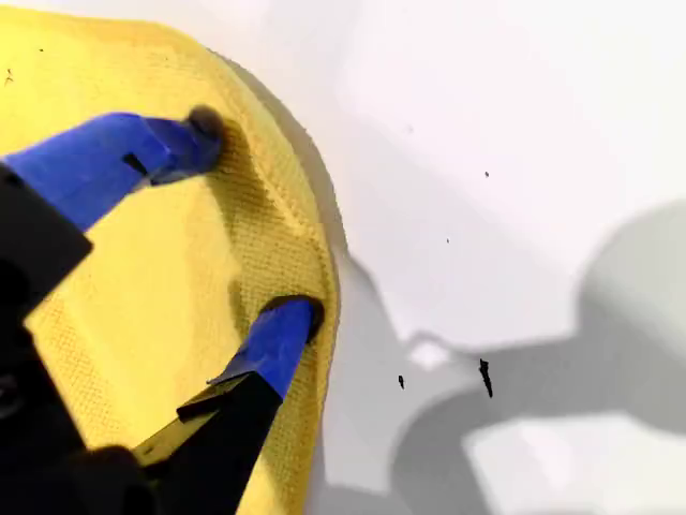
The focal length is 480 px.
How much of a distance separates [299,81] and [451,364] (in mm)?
83

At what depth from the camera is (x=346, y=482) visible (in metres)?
0.152

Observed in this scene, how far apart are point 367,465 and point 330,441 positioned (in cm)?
1.3

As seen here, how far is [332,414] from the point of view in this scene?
148mm

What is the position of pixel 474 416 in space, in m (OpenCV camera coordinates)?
(0.034, 0.042, 0.128)

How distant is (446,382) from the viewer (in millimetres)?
128

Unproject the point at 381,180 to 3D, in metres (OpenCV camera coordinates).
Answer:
(0.009, -0.019, 0.121)

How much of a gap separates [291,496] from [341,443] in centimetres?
2.6

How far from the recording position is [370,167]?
0.398ft

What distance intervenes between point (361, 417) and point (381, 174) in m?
0.072

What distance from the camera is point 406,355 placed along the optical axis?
13.2 centimetres

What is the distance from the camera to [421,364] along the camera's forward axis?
0.427 ft

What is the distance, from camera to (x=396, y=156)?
11.7 cm

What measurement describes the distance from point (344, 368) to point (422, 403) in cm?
2.5

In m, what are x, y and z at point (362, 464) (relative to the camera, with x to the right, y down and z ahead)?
(0.005, 0.063, 0.147)

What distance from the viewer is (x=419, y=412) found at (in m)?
0.135

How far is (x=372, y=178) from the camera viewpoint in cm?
12.2
